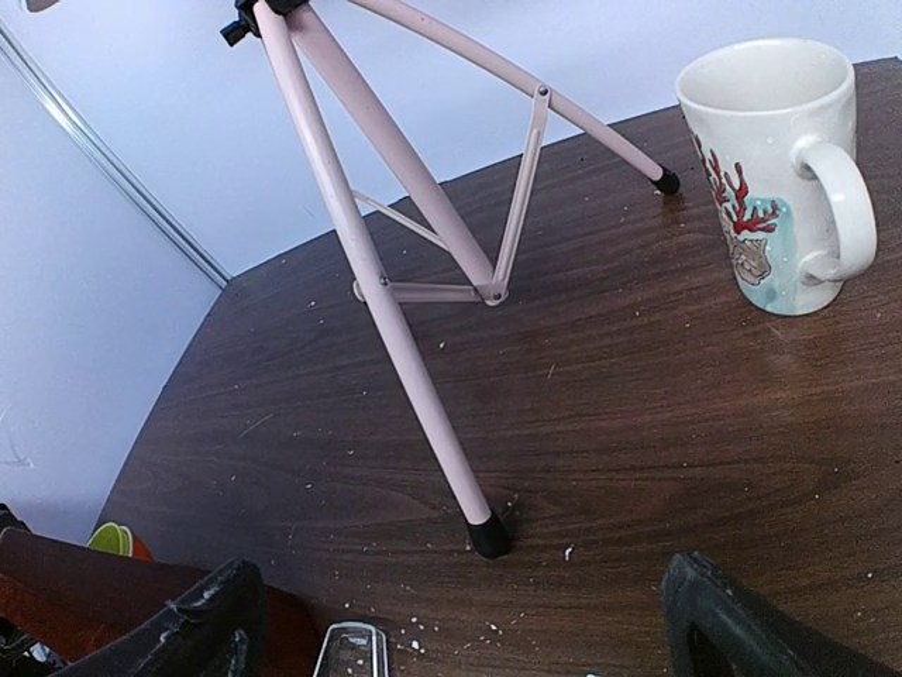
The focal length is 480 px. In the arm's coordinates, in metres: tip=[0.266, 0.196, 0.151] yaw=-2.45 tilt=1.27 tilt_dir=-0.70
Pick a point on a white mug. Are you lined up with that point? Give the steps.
White mug: pixel (784, 168)
Where the gripper would land if lowered straight down: (624, 650)
Error right in the picture ~ 0.142 m
Error up in the picture ~ 0.140 m
Picture right, in the arm's axes = (cos(yaw), sin(yaw)) = (cos(-2.45), sin(-2.45)) = (-0.770, -0.638)
Picture up, in the arm's axes = (-sin(yaw), cos(yaw)) = (0.638, -0.770)
Move = error right * picture right + error up * picture up = 0.142 * (-0.770, -0.638) + 0.140 * (0.638, -0.770) = (-0.020, -0.198) m
Target = tip + move = (0.266, 0.196) + (-0.020, -0.198) = (0.246, -0.002) m
Distance to move = sqrt((-0.020)**2 + (-0.198)**2) = 0.199 m
Lined up (within 0.02 m)? 0.199 >= 0.02, so no
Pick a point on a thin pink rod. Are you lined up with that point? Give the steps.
Thin pink rod: pixel (465, 50)
Where the gripper would land if lowered straight down: (624, 650)
Error right in the picture ~ 0.032 m, after correcting for the viewing angle (in raw pixels, the point is left of the landing spot)
Error up in the picture ~ 0.267 m
Picture right, in the arm's axes = (cos(yaw), sin(yaw)) = (cos(-2.45), sin(-2.45)) = (-0.770, -0.638)
Picture up, in the arm's axes = (-sin(yaw), cos(yaw)) = (0.638, -0.770)
Move = error right * picture right + error up * picture up = 0.032 * (-0.770, -0.638) + 0.267 * (0.638, -0.770) = (0.146, -0.226) m
Target = tip + move = (0.266, 0.196) + (0.146, -0.226) = (0.412, -0.030) m
Distance to move = sqrt(0.146**2 + (-0.226)**2) = 0.269 m
Lined up (within 0.02 m)? 0.269 >= 0.02, so no
